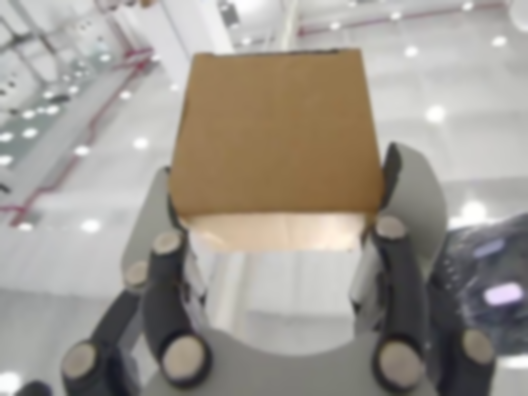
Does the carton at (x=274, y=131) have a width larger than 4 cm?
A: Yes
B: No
A
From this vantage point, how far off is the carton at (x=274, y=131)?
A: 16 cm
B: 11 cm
B
